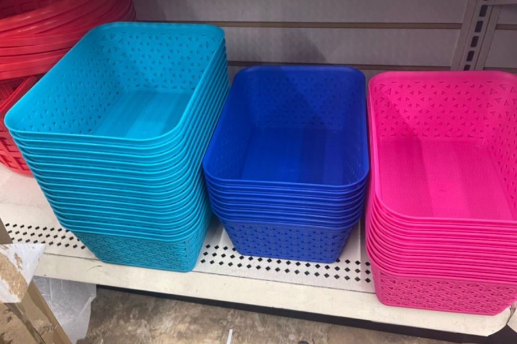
The z-distance from the camera to the spot at pixel (118, 49) is 80.8 centimeters.
From the look of it, the blue plastic basket seen at (119, 85) is 84.2 centimeters from the camera.
For the spot at pixel (261, 150) versus the spot at pixel (495, 248), the deeper object is the spot at pixel (261, 150).
The camera sees the stack of blue baskets seen at (289, 161) at a depth of 79.2 centimeters.
The estimated depth of the spot at pixel (294, 116) from the camera is 84.5 centimeters.
In the real scene, the blue plastic basket seen at (119, 85) and the stack of blue baskets seen at (289, 161) are separated by 25.0 centimeters, point to point.
The straight-line distance between the spot at pixel (261, 150) and the spot at pixel (495, 248) is 32.4 centimeters.
